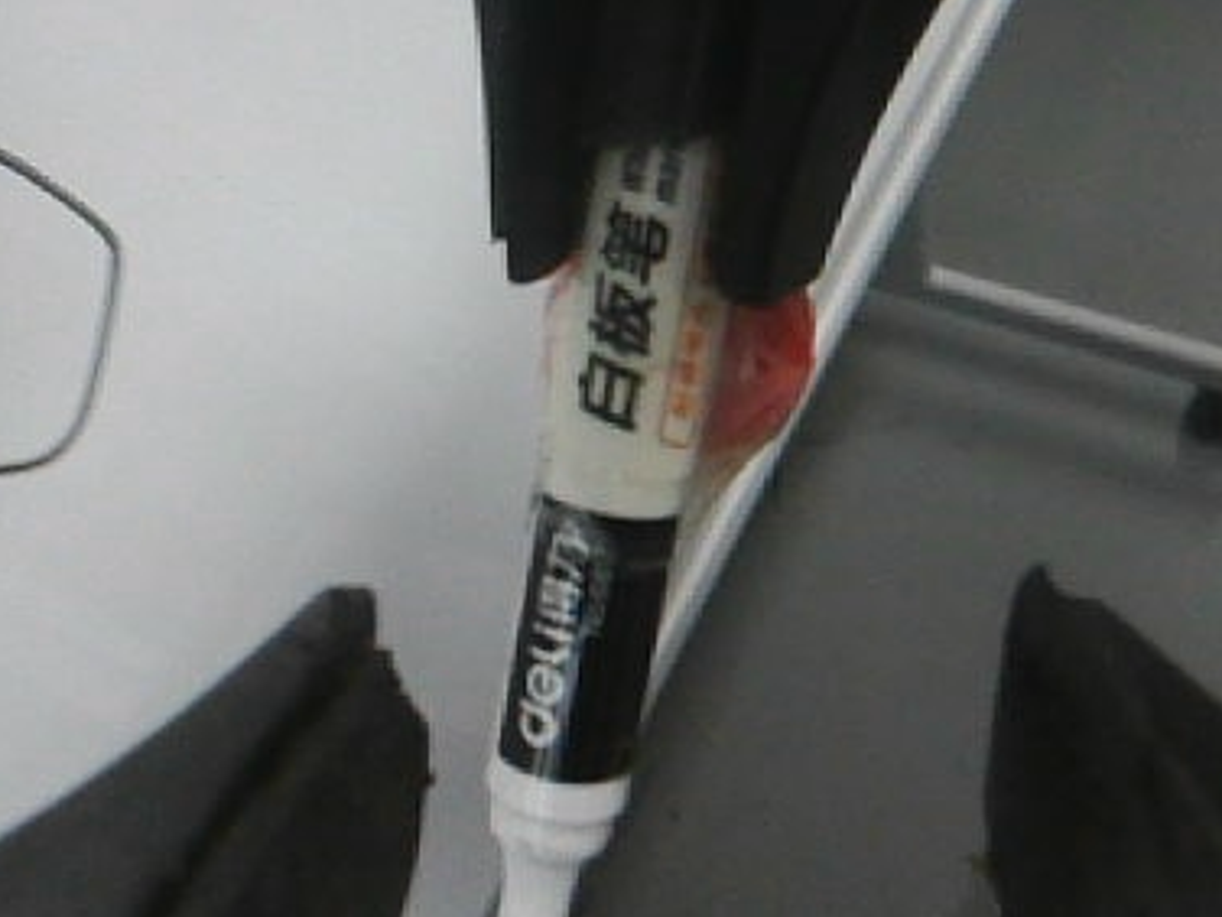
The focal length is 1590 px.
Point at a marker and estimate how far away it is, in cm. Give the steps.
Pixel: (635, 320)
Endpoints: (551, 331), (718, 356)
Apparent size = sqrt((718 - 551)^2 + (356 - 331)^2) = 169 px
Physical size: about 1.6 cm
Depth = focal length * physical size / apparent size = 1590 * 1.6 / 169 = 15.1 cm
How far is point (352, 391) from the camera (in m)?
0.388
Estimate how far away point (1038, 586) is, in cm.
12.3
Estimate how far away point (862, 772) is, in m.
1.147
